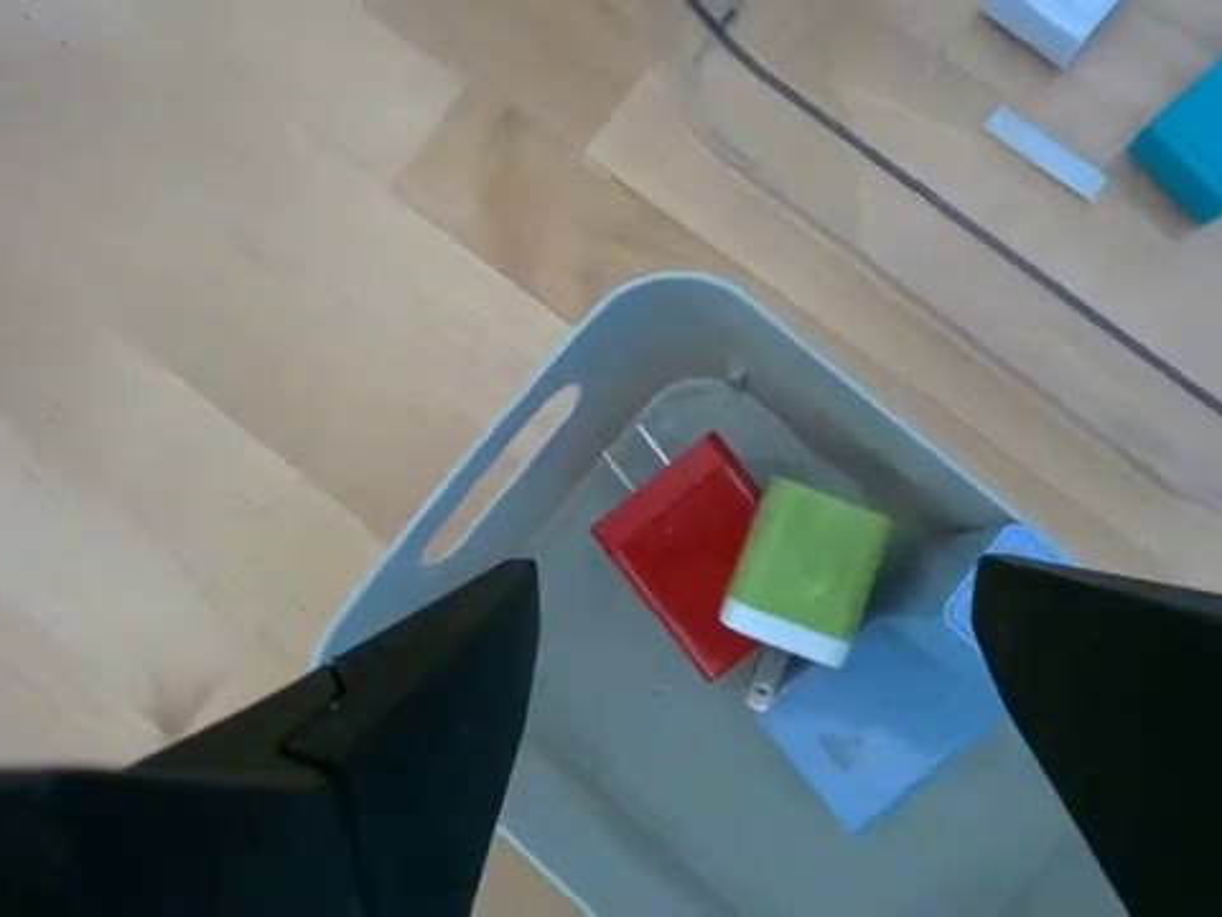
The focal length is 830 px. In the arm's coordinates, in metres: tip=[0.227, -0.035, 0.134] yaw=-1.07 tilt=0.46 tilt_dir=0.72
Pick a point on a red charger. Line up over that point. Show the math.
Red charger: at (673, 533)
Going straight down, the gripper lands at: (774, 568)
Offset right in the picture ≈ -0.027 m
Offset up in the picture ≈ 0.008 m
Picture right, in the arm's axes = (cos(yaw), sin(yaw)) = (cos(-1.07), sin(-1.07)) = (0.480, -0.877)
Picture up, in the arm's axes = (-sin(yaw), cos(yaw)) = (0.877, 0.480)
Move = offset right × picture right + offset up × picture up = -0.027 × (0.480, -0.877) + 0.008 × (0.877, 0.480) = (-0.006, 0.028) m
Target = tip + move = (0.227, -0.035) + (-0.006, 0.028) = (0.221, -0.007) m
Distance to move = √((-0.006)² + 0.028²) = 0.029 m
Lined up already (within 0.02 m)? 0.029 ≥ 0.02, so no
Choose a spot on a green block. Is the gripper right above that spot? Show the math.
Green block: at (813, 548)
Going straight down, the gripper lands at: (774, 568)
Offset right in the picture ≈ 0.010 m
Offset up in the picture ≈ 0.005 m
Picture right, in the arm's axes = (cos(yaw), sin(yaw)) = (cos(-1.07), sin(-1.07)) = (0.480, -0.877)
Picture up, in the arm's axes = (-sin(yaw), cos(yaw)) = (0.877, 0.480)
Move = offset right × picture right + offset up × picture up = 0.010 × (0.480, -0.877) + 0.005 × (0.877, 0.480) = (0.009, -0.006) m
Target = tip + move = (0.227, -0.035) + (0.009, -0.006) = (0.236, -0.041) m
Distance to move = √(0.009² + (-0.006)²) = 0.011 m
Lined up (within 0.02 m)? 0.011 < 0.02, so yes
